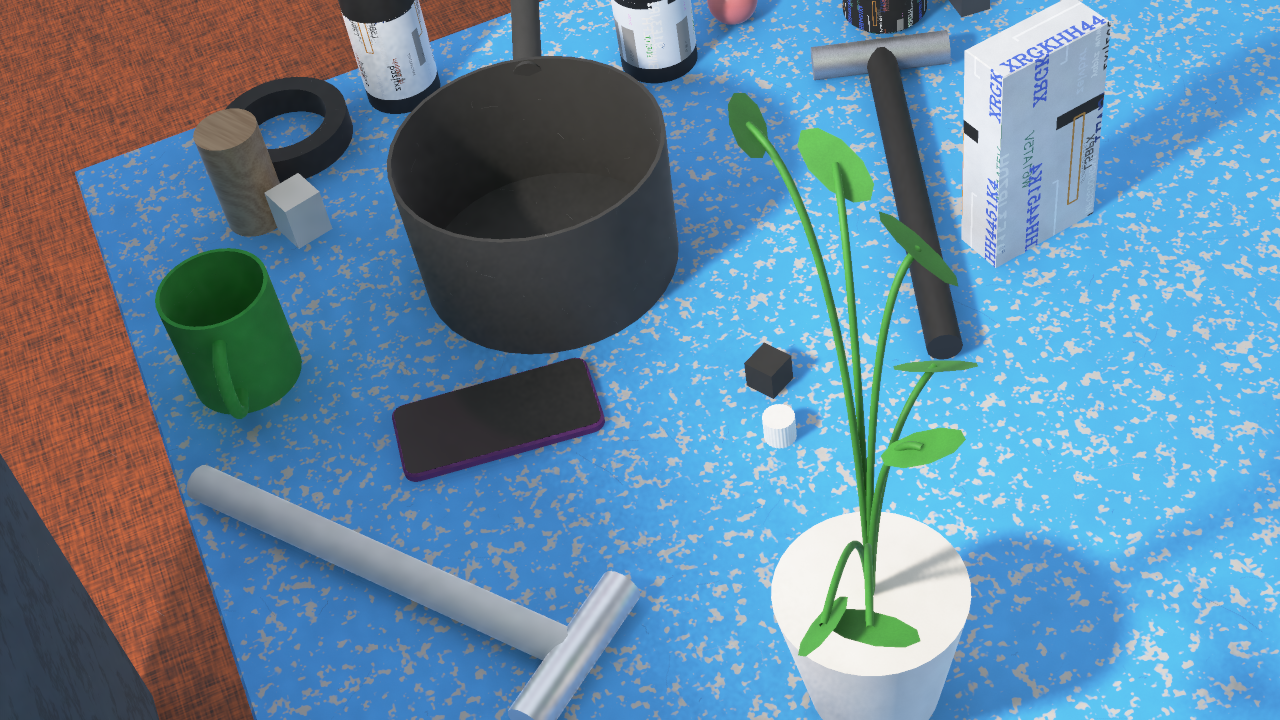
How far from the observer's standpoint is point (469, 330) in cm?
124.8

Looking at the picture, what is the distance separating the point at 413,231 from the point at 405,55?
261 millimetres

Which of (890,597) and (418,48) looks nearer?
(890,597)

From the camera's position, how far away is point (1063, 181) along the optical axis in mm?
1222

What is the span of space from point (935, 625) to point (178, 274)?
1.974ft

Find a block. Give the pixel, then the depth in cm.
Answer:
[298,210], 132.9 cm

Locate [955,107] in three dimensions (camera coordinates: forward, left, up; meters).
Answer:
(1.367, -0.250, 0.200)

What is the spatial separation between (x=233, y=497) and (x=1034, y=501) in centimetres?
52.7

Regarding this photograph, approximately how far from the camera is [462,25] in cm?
274.0

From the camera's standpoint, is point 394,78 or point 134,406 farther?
point 134,406

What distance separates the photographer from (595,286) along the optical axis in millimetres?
1203

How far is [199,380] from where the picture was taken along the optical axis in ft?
4.003

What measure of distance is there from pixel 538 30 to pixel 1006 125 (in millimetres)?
374

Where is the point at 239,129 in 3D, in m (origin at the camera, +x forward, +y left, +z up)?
(1.316, 0.306, 0.176)

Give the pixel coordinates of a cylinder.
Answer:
(238, 169)

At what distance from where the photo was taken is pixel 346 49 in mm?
2736

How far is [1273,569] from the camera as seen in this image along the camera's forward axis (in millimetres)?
1045

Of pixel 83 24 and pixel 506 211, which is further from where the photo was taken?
pixel 83 24

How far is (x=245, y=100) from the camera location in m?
1.448
